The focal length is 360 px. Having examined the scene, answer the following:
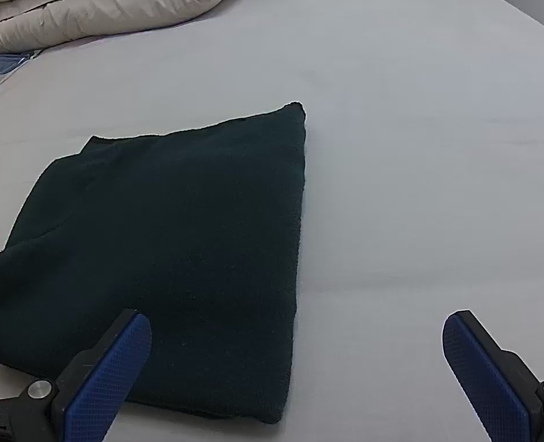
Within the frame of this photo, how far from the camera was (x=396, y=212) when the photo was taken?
22.9 centimetres

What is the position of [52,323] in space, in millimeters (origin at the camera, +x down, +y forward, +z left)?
(59, 173, 130)

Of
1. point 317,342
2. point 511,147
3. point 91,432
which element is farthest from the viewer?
point 511,147

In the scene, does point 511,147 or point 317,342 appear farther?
point 511,147

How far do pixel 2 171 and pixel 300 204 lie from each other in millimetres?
369

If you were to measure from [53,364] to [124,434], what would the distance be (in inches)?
2.16

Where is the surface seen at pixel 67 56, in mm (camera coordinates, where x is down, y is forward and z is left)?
(-384, 668, 487)

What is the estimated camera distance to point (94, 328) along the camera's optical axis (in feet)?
0.557

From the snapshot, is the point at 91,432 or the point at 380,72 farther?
the point at 380,72

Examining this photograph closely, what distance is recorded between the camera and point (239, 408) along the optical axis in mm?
138

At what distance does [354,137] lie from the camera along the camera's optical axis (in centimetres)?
29.4

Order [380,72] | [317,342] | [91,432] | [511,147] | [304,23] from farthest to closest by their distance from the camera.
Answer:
[304,23]
[380,72]
[511,147]
[317,342]
[91,432]

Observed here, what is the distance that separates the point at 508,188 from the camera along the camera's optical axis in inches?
9.28

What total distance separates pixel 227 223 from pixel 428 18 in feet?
2.104

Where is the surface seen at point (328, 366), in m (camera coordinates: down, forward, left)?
(0.073, 0.166, -0.028)

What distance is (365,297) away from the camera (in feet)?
0.623

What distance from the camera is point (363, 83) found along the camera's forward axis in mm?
371

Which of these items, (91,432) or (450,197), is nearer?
(91,432)

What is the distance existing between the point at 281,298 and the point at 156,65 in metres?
0.464

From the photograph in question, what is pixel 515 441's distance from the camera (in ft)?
0.186

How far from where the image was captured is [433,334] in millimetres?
169

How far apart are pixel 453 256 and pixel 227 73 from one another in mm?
356

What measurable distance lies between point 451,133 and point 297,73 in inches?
7.88
